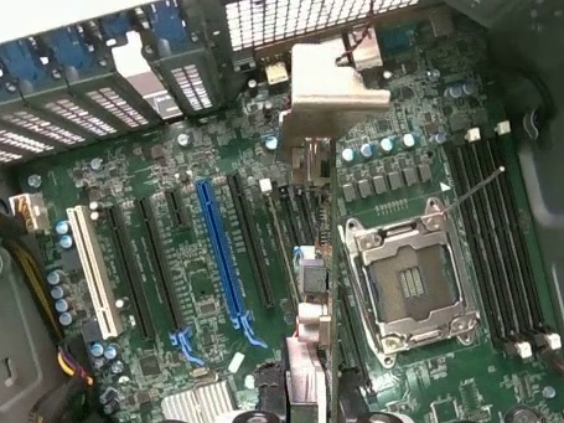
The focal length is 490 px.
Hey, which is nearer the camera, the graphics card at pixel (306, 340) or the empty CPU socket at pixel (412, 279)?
the graphics card

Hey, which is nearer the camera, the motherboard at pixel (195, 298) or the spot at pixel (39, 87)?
the spot at pixel (39, 87)

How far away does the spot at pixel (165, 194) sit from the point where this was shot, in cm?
about 31 centimeters

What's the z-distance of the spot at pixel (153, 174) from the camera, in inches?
about 13 inches

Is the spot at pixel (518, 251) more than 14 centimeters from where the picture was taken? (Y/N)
Y

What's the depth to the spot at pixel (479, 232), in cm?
about 33 centimeters

